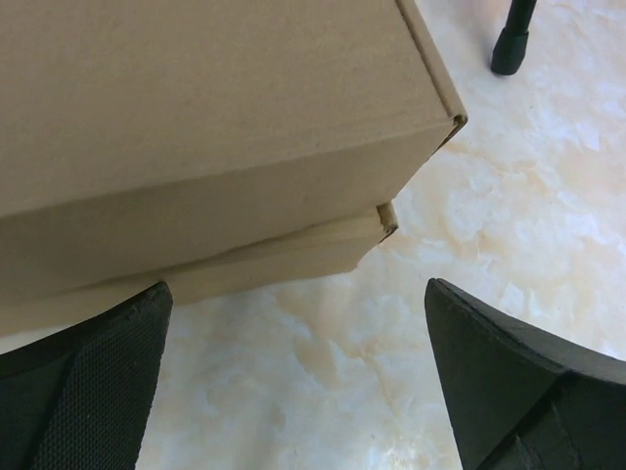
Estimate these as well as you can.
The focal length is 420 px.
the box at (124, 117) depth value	0.098 meters
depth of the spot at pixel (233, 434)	0.178 meters
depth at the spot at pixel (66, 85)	0.097 meters
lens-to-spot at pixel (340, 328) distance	0.202 meters
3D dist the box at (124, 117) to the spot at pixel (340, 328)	0.139 meters
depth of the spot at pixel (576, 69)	0.294 meters
